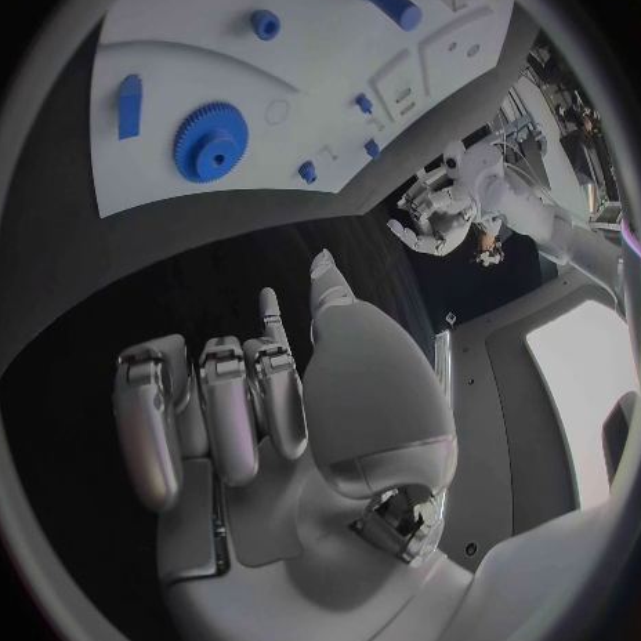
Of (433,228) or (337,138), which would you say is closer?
(337,138)

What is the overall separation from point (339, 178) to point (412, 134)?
180 millimetres

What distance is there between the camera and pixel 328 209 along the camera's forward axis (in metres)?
0.454

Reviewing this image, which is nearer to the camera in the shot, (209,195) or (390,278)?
(209,195)

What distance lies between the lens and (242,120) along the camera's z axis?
99 millimetres

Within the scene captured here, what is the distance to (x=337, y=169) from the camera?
0.903ft

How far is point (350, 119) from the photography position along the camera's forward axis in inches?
6.84

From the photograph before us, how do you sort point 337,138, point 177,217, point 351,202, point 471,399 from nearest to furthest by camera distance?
point 177,217, point 337,138, point 351,202, point 471,399

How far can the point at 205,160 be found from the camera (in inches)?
3.89

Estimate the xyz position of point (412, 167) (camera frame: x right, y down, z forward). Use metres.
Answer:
(0.301, -0.394, 0.482)

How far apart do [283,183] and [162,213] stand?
15.9cm

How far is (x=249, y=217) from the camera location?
26.0 cm

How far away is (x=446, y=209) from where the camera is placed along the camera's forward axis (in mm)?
240

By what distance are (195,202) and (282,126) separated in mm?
108

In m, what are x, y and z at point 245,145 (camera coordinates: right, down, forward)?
(-0.062, -0.117, 0.120)

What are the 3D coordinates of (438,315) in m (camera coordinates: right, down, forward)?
(1.992, -0.063, 2.771)

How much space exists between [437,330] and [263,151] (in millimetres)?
3428

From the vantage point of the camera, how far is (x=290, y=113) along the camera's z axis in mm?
128

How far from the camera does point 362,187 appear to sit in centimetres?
43.9

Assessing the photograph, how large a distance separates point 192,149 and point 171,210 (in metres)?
0.073

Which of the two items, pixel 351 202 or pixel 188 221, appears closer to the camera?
pixel 188 221

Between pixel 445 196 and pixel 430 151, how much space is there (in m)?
0.347

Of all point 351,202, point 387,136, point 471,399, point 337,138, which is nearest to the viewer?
point 337,138
